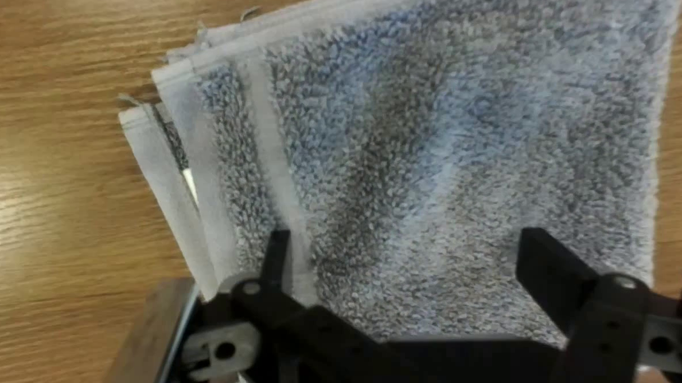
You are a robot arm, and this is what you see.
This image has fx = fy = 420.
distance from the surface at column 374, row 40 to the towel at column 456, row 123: 5 centimeters
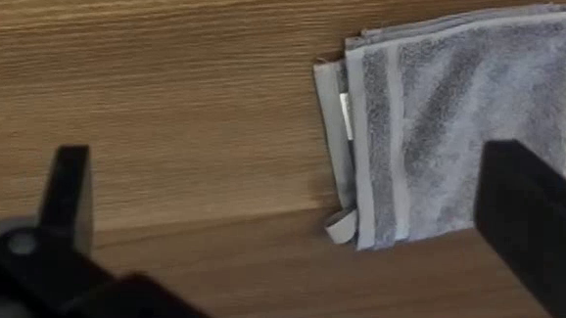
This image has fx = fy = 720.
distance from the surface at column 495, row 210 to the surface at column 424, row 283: 55 centimeters
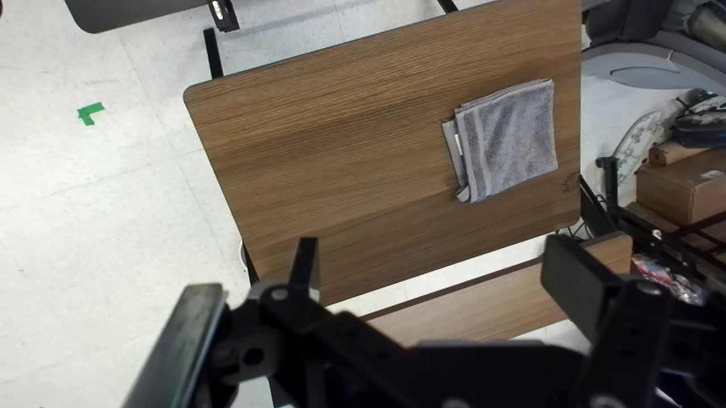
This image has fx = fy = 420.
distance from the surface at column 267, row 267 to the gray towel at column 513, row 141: 50 centimeters
